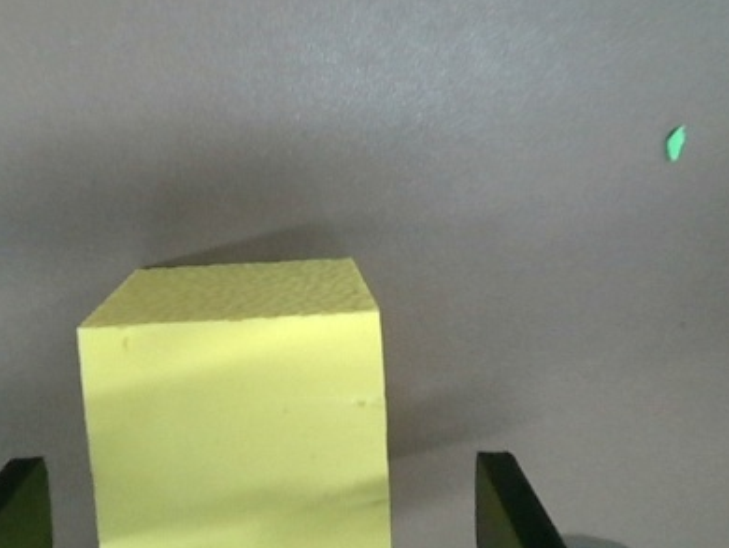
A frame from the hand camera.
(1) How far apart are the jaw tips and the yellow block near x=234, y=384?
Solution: 4.5 cm
